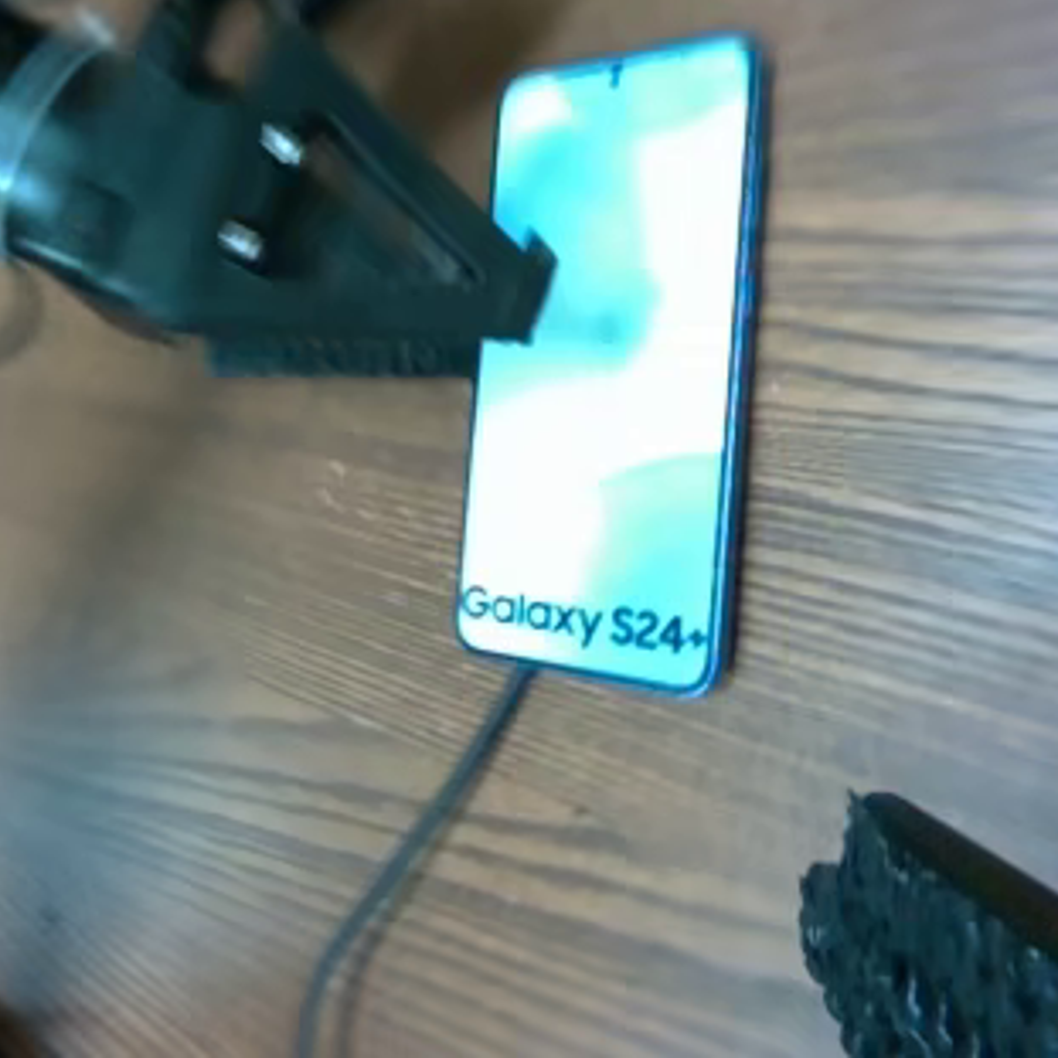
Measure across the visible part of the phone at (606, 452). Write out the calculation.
Real size ≈ 15.7 cm
Endpoints: (590, 672), (636, 54)
Apparent size = √((636 − 590)² + (672 − 54)²) = 620 px
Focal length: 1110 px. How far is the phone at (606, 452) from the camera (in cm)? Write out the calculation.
Depth = focal length × real size / apparent size = 1110 × 15.7 / 620 = 28.1 cm
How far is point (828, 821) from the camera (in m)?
0.244
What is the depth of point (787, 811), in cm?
25.0
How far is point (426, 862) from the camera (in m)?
0.324
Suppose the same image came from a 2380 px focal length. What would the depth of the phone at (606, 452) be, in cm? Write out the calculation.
Depth = focal length × real size / apparent size = 2380 × 15.7 / 620 = 60.3 cm
